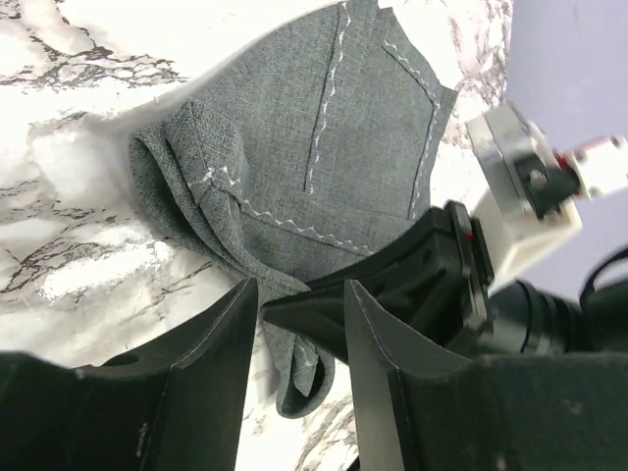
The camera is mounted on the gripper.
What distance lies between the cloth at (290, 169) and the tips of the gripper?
I estimate 130 mm.
